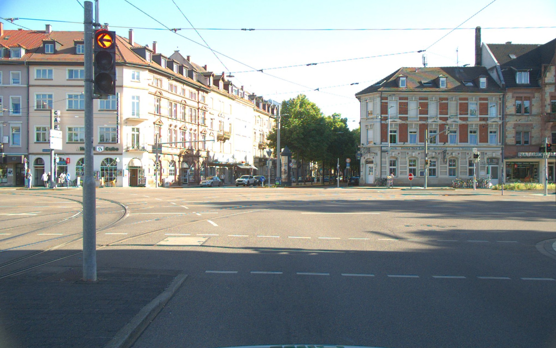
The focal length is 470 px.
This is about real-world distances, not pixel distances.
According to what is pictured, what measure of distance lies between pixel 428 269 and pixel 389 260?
824mm

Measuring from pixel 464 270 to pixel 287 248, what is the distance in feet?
10.7

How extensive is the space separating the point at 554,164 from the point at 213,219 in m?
63.1

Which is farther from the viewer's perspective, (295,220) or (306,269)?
(295,220)

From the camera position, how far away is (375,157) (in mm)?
58217

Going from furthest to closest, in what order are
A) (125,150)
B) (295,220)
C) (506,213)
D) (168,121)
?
(168,121) → (125,150) → (506,213) → (295,220)

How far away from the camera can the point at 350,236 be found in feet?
36.3

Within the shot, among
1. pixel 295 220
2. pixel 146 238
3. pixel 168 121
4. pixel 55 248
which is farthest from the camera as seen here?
pixel 168 121

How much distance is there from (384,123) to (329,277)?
5287 centimetres

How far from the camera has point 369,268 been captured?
758cm

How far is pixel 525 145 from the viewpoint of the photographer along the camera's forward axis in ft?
191

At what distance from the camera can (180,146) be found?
2667 inches

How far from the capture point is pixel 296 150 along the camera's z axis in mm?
74873

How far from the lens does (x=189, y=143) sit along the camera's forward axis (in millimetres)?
70710

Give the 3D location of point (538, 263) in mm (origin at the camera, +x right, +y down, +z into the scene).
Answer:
(4512, 1547, 8243)

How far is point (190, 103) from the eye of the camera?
232ft

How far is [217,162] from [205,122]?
6706mm

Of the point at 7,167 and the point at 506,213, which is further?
the point at 7,167

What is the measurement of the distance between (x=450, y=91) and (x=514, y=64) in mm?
10188

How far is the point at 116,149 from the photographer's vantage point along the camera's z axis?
57.2 metres

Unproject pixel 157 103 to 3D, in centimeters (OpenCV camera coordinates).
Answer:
(-1649, -847, 6161)

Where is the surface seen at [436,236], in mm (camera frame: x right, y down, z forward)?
(3703, 1495, 11267)

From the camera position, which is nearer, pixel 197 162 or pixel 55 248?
pixel 55 248
